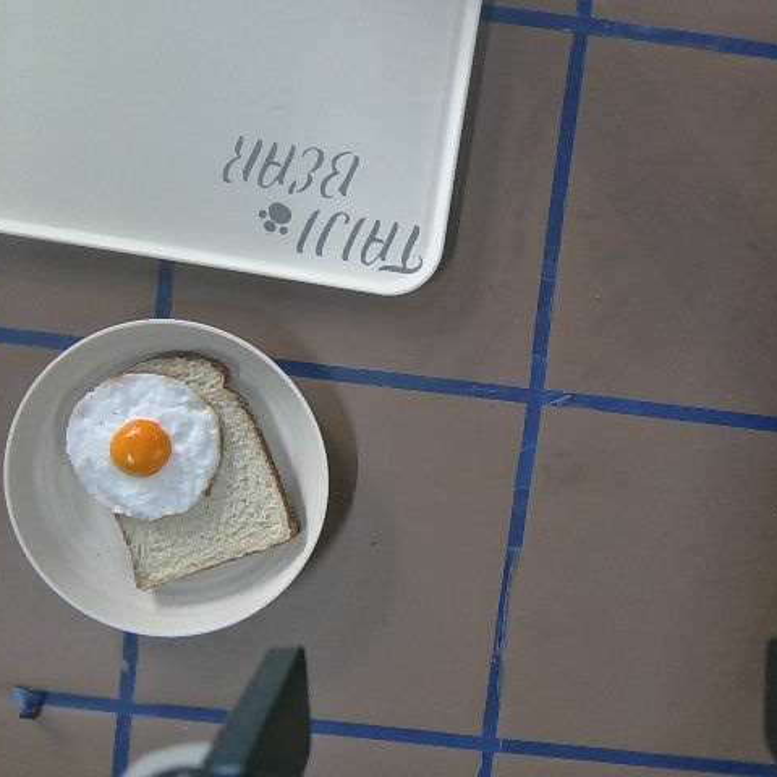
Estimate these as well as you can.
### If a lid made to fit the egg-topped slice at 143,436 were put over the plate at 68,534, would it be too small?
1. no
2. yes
2

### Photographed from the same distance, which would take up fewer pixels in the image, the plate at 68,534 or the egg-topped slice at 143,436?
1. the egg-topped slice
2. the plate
1

